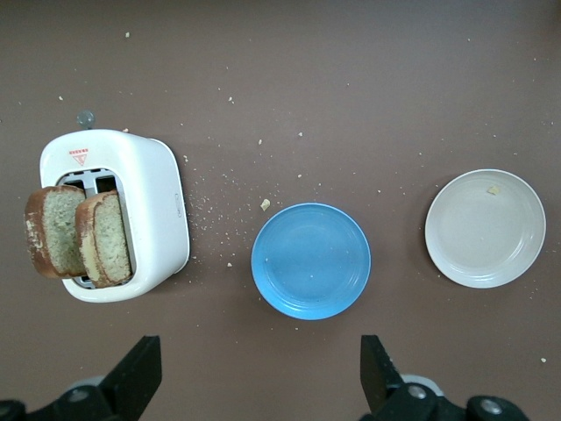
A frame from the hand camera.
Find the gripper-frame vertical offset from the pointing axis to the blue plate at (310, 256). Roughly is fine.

down by 5 centimeters

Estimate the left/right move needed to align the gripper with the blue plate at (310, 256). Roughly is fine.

right by 6 centimeters

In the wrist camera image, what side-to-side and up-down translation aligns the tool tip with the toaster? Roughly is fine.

left by 22 centimeters and up by 10 centimeters

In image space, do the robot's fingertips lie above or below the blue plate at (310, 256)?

below

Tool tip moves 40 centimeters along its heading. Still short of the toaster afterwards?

no

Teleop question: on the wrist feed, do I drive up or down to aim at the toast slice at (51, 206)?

up

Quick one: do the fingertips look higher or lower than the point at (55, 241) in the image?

lower

